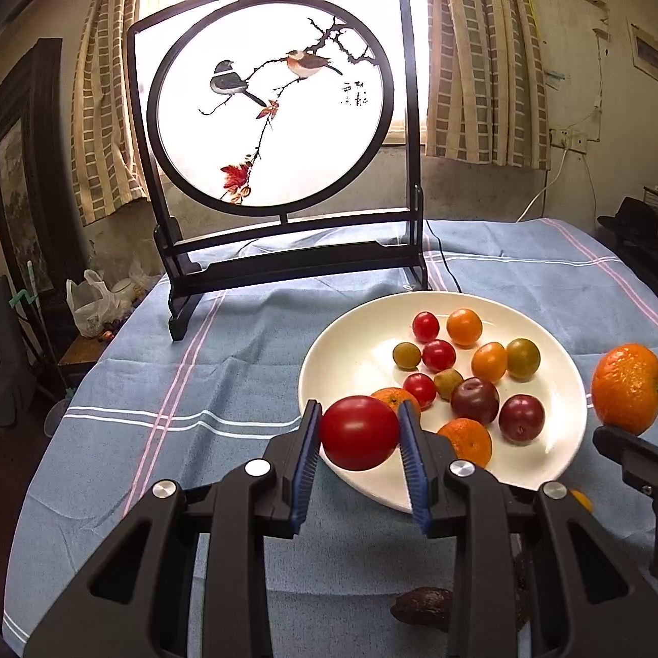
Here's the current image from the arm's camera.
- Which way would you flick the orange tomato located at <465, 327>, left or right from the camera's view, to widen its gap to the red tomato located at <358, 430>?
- Right
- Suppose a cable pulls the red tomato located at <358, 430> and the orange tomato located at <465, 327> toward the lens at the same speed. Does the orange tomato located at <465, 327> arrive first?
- No
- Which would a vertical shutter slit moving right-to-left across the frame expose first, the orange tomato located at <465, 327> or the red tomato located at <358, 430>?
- The orange tomato
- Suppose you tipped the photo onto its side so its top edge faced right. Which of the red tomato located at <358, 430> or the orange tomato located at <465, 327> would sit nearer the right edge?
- The orange tomato
